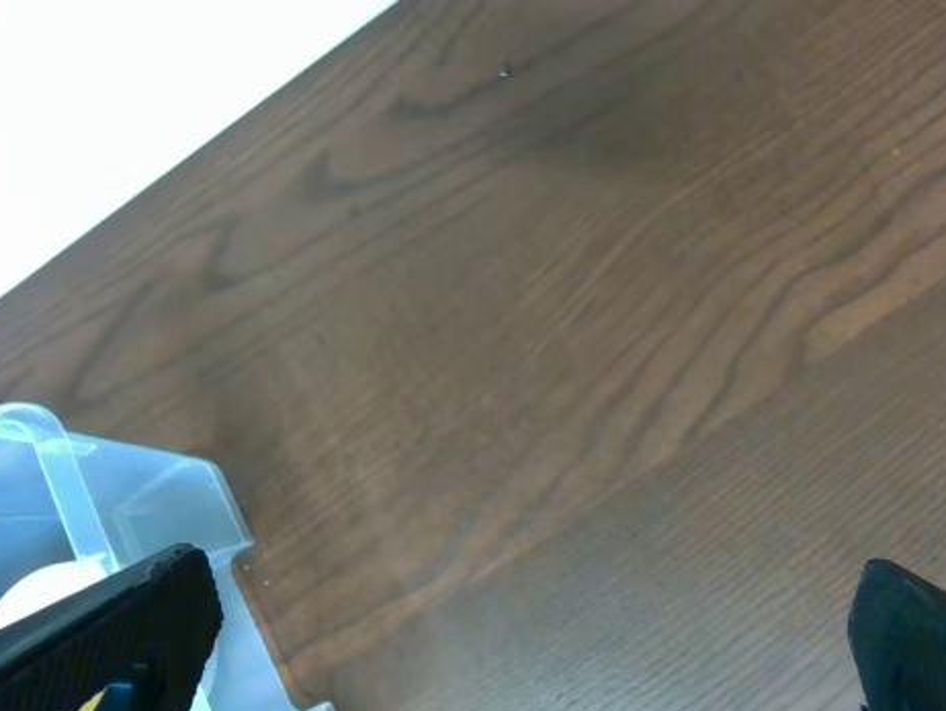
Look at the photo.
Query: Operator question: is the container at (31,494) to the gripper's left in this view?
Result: yes
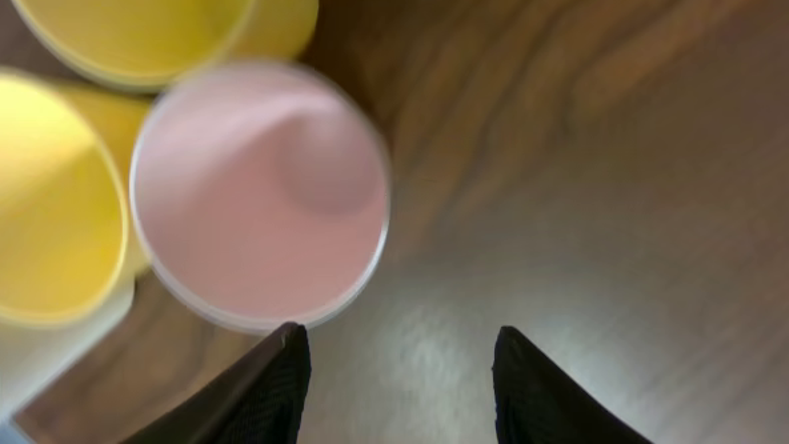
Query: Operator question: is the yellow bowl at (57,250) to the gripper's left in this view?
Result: yes
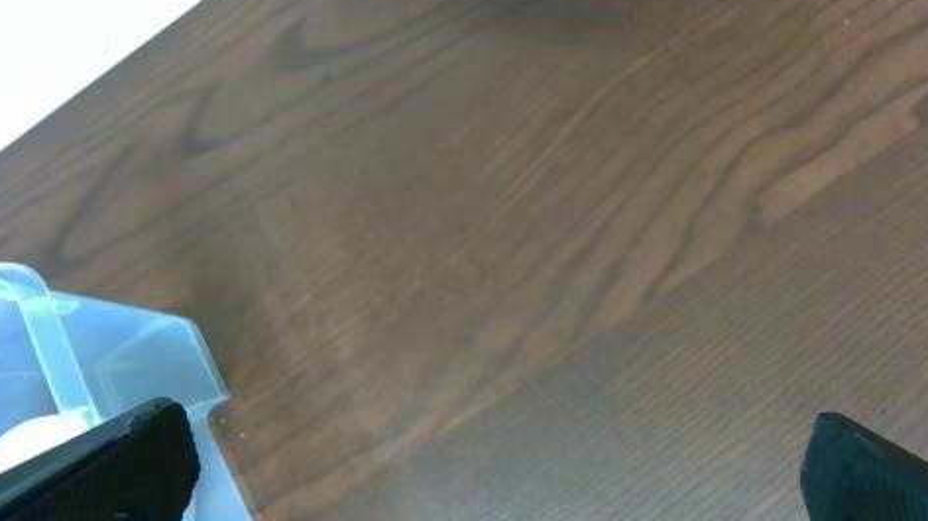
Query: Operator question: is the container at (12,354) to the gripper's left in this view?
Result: yes
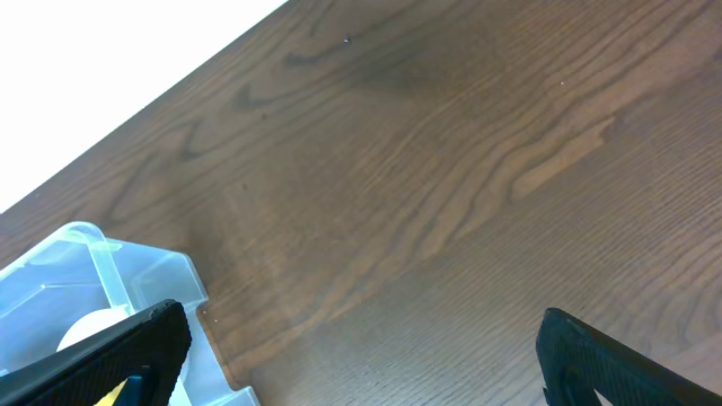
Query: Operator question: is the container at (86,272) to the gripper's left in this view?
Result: yes
